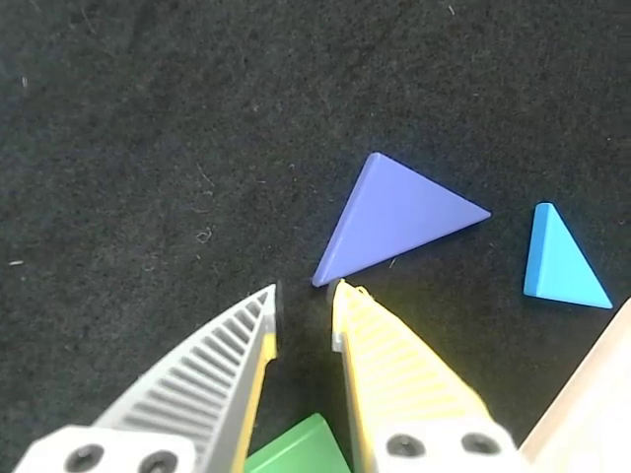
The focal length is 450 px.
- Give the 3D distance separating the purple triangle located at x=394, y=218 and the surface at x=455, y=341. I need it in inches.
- approx. 2.0 inches
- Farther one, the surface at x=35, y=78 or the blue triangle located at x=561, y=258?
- the blue triangle located at x=561, y=258
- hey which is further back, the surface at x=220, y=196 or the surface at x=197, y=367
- the surface at x=220, y=196
